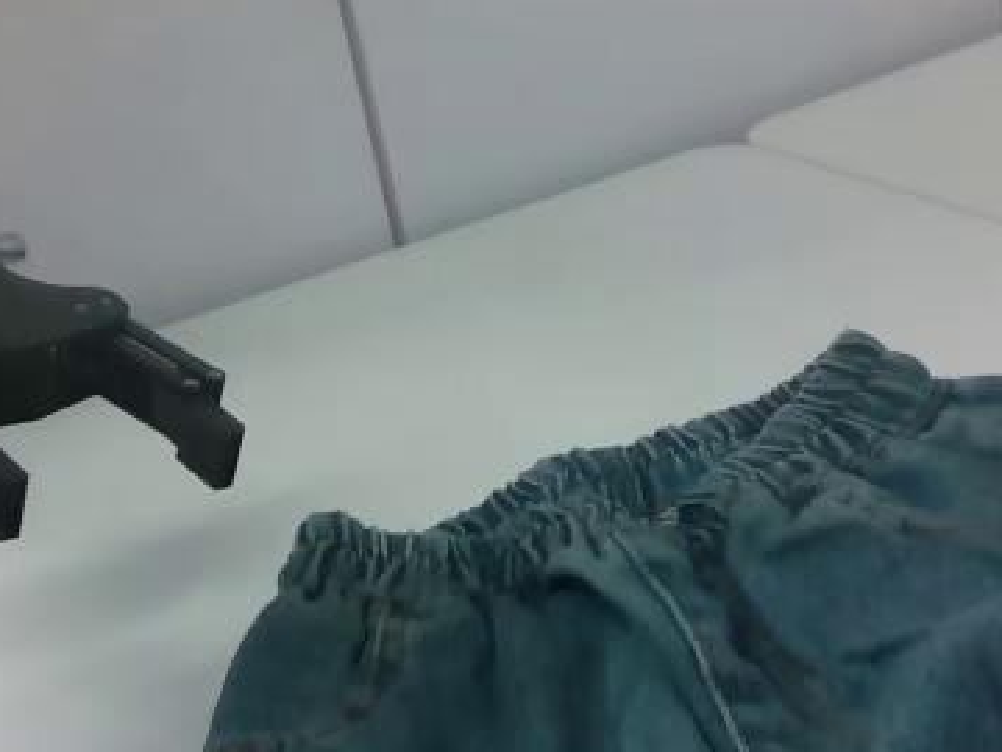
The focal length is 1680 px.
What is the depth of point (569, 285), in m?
0.80
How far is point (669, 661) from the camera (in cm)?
49.1
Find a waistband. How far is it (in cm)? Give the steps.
Pixel: (858, 394)
Edges: (307, 590), (928, 375)
Size in the image = sqrt((928 - 307)**2 + (590 - 375)**2) = 657 px
Real size ~ 21.6 cm
Depth = focal length * real size / size in the image = 1680 * 21.6 / 657 = 55.2 cm
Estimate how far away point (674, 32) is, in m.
0.92
